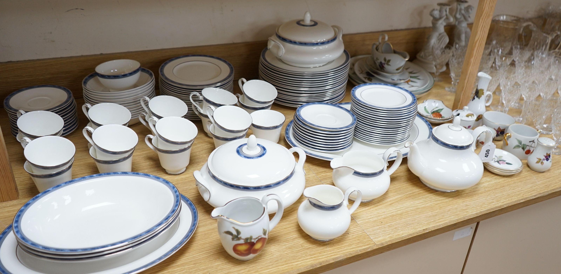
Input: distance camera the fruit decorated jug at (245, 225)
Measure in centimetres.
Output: 100.5 centimetres
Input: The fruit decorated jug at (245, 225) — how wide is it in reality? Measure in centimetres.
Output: 13.3 centimetres
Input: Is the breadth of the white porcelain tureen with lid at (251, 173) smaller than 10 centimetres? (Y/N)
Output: N
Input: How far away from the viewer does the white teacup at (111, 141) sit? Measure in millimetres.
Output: 1250 millimetres
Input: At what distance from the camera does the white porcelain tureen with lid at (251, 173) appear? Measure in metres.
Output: 1.116 metres
